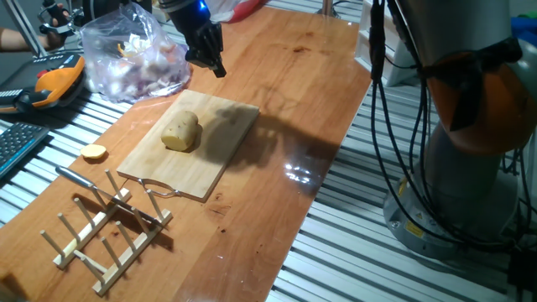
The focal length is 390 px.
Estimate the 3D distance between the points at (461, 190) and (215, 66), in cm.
52.7
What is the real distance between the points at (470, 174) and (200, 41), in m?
0.551
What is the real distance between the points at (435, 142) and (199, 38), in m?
0.486
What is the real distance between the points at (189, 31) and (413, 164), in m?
0.492
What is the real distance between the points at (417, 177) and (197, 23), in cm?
49.8
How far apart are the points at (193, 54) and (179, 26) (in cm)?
5.9
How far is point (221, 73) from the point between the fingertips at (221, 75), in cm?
1.8
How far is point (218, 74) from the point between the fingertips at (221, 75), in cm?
2.2
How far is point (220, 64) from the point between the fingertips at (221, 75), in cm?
2.7
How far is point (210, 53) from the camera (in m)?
0.786
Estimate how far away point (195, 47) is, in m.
0.761
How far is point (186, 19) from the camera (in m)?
0.723
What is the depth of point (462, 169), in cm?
65.1
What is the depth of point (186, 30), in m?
0.738
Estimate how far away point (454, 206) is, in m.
0.666
